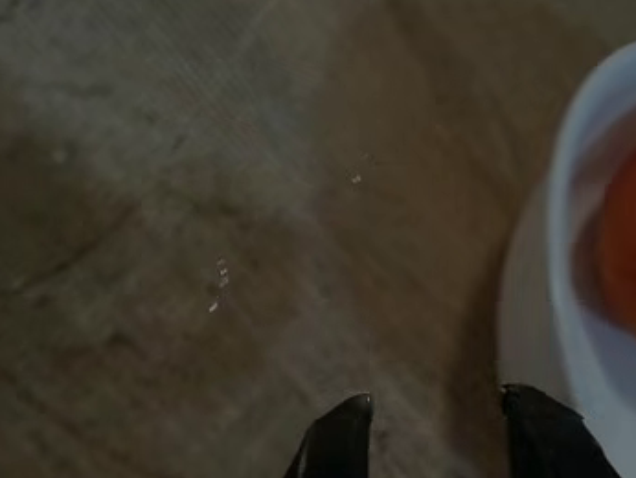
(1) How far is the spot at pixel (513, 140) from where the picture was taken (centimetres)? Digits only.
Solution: 19.9
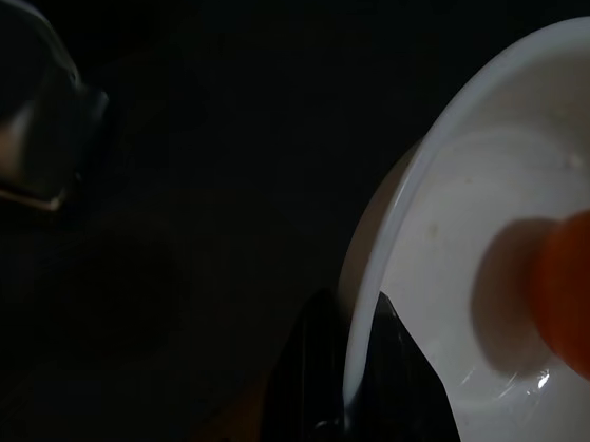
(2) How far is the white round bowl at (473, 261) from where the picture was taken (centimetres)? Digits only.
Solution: 13.6
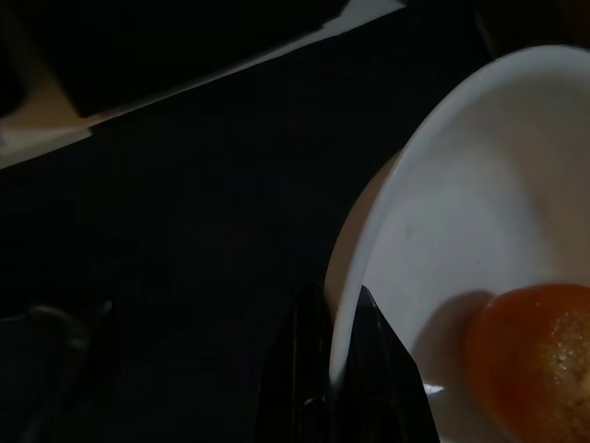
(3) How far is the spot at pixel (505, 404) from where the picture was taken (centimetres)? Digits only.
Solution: 12.1
